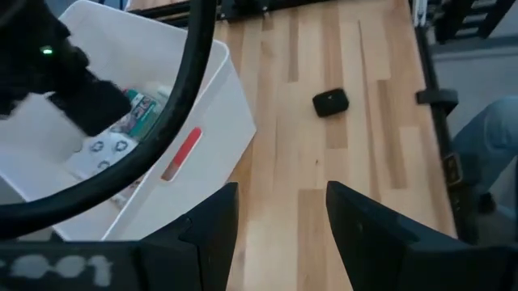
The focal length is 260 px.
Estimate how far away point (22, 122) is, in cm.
46.7
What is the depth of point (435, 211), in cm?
40.5
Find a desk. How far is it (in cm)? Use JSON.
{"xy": [365, 162], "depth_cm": 45.7}
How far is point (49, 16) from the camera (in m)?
0.241
